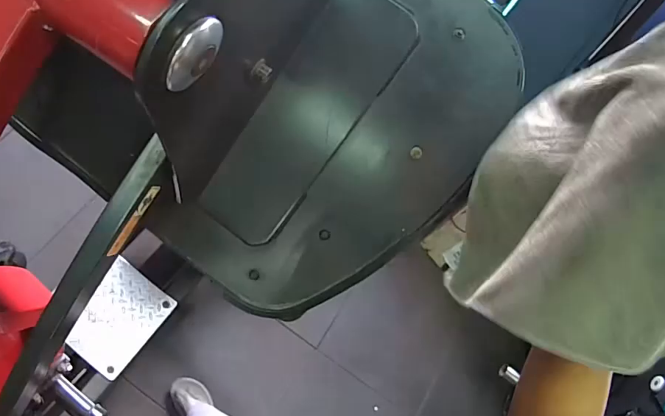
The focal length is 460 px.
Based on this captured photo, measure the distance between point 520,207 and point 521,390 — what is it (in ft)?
0.533

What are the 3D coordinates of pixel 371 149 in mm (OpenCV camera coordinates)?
(46, -67, 522)

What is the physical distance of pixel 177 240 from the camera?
57.6 cm

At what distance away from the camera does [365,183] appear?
532mm

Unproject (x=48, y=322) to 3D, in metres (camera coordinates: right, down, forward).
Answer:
(-0.293, 0.121, 0.396)

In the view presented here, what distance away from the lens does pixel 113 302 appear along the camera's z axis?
45.00 inches

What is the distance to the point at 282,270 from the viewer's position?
0.568 metres

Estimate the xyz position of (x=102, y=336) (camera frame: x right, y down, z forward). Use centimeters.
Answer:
(-62.2, 35.8, 109.7)

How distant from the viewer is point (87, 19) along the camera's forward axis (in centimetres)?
24.0

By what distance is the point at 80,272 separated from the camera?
0.401 meters

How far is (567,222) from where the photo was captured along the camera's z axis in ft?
0.871

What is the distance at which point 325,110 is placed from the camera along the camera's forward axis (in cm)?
52.0

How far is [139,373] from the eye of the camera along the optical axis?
130.6 centimetres
